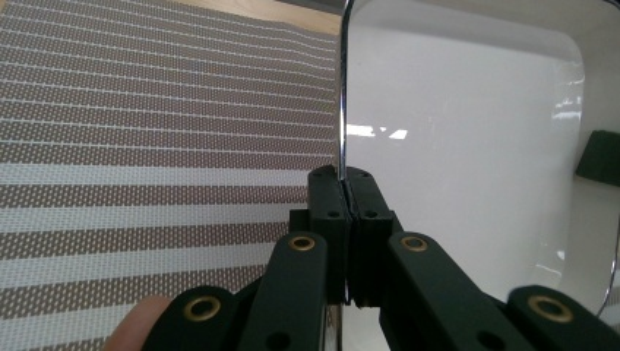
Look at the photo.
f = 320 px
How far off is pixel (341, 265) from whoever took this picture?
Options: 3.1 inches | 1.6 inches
3.1 inches
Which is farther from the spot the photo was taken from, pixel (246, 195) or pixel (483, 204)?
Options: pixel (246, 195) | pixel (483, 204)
pixel (246, 195)
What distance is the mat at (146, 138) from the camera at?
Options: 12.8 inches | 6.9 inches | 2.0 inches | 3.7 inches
6.9 inches
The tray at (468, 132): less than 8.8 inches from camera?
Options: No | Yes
Yes
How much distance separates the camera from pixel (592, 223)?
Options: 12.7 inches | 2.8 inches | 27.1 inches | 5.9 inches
5.9 inches
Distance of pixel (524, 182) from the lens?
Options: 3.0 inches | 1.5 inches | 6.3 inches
6.3 inches
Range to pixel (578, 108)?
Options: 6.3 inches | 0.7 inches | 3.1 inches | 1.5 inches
6.3 inches
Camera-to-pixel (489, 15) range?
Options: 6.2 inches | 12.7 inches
6.2 inches
